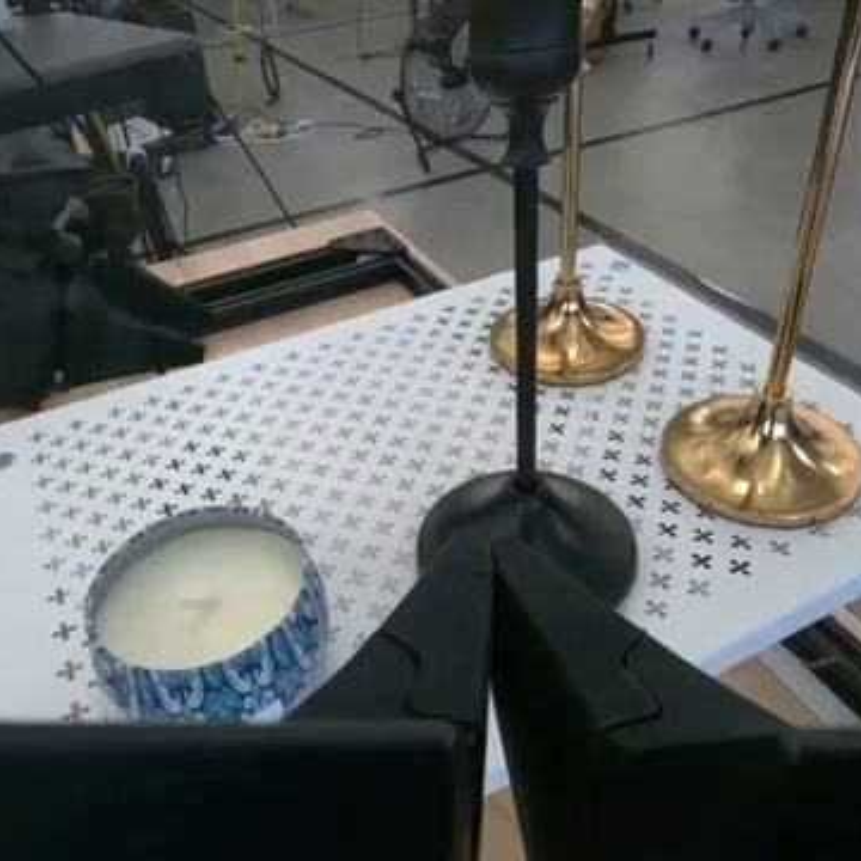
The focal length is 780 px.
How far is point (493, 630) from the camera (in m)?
0.087
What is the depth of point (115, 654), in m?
0.185
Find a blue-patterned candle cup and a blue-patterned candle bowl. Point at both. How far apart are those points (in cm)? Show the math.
Blue-patterned candle cup: pixel (209, 599), depth ≈ 20.0 cm
Blue-patterned candle bowl: pixel (247, 685), depth ≈ 18.4 cm
Difference across the image ≈ 2.2 cm
Depth difference = 20.0 - 18.4 = 1.6 cm
Distance = √(difference across the image² + depth difference²) = √(2.2² + 1.6²) = 2.7 cm
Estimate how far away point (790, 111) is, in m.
3.403
